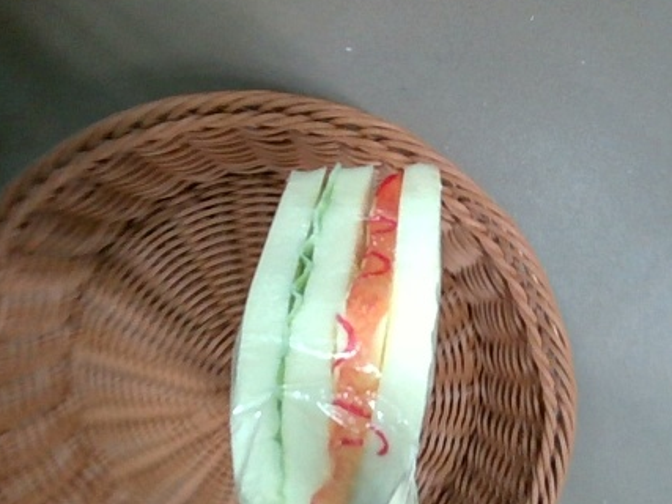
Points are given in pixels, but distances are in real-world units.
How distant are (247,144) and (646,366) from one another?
235 millimetres

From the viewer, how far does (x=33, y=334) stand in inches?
12.34

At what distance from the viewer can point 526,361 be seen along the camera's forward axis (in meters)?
0.269

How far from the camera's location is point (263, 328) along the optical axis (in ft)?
0.452

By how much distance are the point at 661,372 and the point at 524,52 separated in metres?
0.184

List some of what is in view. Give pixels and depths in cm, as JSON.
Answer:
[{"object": "weave", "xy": [101, 378], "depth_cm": 32.9}]

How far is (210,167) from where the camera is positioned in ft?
0.966

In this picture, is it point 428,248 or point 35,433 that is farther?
point 35,433

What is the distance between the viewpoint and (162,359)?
0.323 meters

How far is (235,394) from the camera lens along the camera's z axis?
0.134 meters

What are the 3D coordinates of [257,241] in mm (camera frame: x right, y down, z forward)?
(-38, -5, 307)

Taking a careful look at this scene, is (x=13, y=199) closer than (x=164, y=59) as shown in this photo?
Yes

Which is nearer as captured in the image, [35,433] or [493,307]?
[493,307]

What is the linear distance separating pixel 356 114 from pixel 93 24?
0.150 m

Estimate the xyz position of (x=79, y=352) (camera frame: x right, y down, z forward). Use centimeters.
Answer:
(-13.1, 5.1, 32.8)

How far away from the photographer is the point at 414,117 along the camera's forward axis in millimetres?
302

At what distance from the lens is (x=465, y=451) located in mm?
316

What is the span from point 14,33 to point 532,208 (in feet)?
0.886
